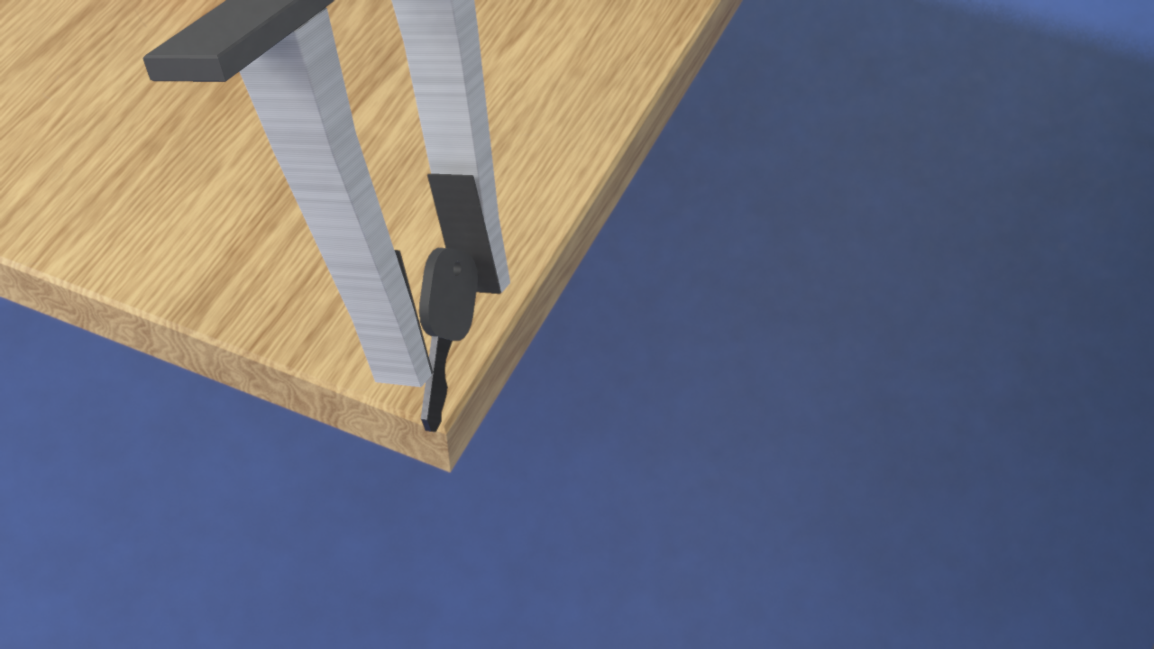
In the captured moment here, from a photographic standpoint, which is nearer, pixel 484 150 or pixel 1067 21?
pixel 484 150

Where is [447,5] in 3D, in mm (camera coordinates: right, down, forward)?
(-33, -81, 416)

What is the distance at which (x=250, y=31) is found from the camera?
0.343 metres

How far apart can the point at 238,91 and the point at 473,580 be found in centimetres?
68.7

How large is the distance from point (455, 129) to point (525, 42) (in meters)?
0.342

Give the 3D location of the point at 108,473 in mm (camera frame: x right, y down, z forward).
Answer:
(-406, 129, 1418)

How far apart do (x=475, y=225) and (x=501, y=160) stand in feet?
0.905

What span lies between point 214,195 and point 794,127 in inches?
42.23

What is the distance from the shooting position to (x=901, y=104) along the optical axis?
1.717 m

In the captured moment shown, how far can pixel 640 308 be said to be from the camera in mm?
1537

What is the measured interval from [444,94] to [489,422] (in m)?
1.034

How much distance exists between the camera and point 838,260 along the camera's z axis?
157.6cm

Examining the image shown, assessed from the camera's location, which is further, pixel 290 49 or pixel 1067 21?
pixel 1067 21

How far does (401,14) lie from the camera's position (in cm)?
42.4

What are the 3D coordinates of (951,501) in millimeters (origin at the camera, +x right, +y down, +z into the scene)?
(321, 152, 1399)

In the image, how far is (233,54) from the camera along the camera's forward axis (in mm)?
338

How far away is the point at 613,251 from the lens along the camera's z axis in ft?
5.194

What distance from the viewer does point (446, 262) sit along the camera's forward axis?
0.437 meters

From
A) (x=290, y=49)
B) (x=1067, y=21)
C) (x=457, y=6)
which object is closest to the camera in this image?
(x=290, y=49)

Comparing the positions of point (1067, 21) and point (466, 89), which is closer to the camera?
point (466, 89)

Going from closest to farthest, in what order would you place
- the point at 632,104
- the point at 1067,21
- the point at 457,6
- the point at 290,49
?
the point at 290,49 < the point at 457,6 < the point at 632,104 < the point at 1067,21

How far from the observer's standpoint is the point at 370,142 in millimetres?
723

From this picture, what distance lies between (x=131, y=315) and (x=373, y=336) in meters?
0.281
